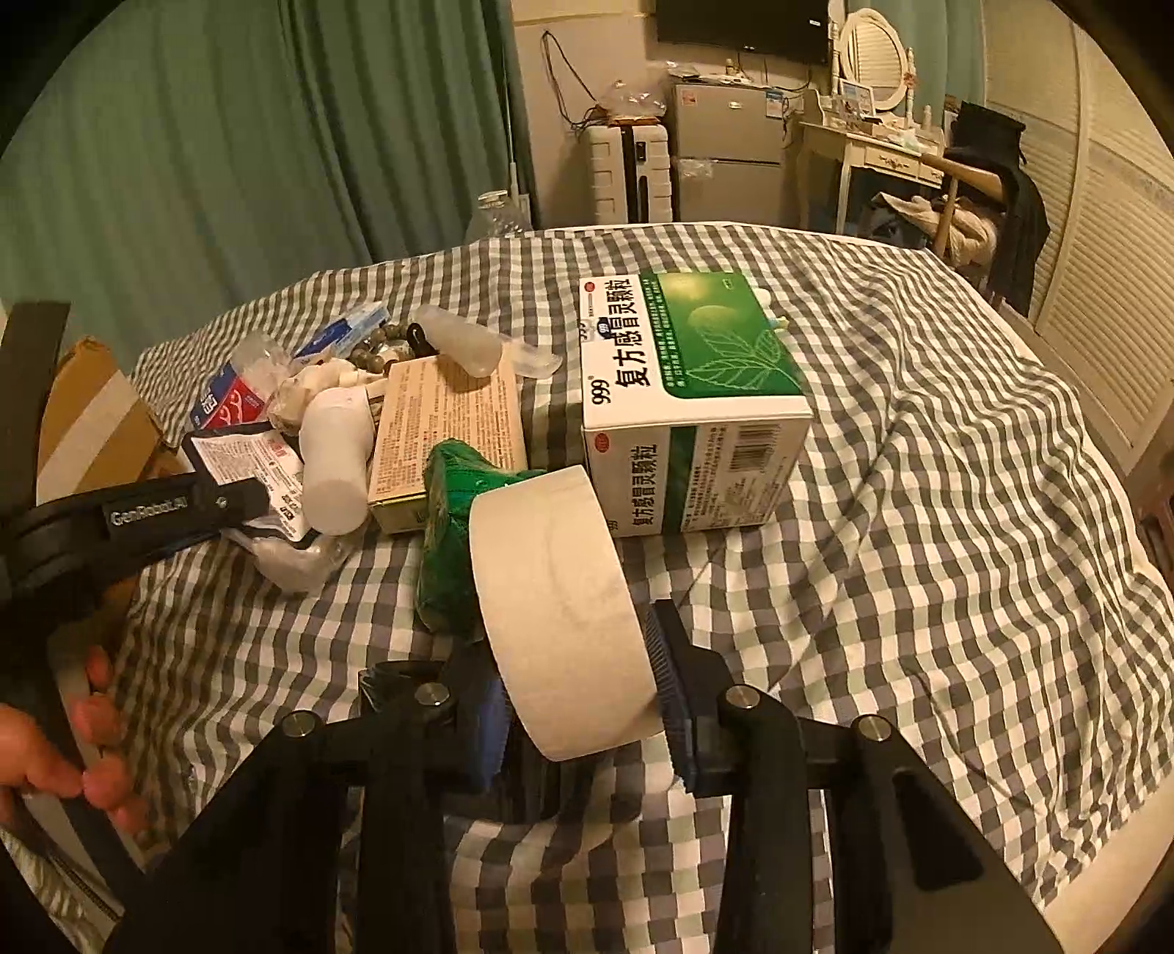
Q: If the image were rotated 180 degrees in its own plane, which side of the white tube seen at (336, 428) would the white tape roll be on, left or right?
A: left
Q: With one ping from a sonar on the camera, would it pick up the echo off the white tube after the one off the green packet seen at (458, 475)?
A: yes
Q: From the camera's view, the space between the white tube and the white tape roll lies on which side of the white tape roll, right or left?
A: left
